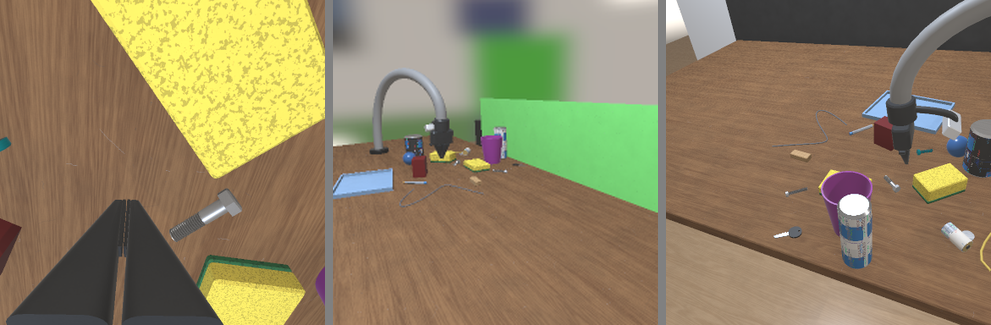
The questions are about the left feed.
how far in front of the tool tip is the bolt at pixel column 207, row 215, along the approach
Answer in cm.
Roughly 1.6cm.

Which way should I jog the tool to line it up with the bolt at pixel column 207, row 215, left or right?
Right, I think.

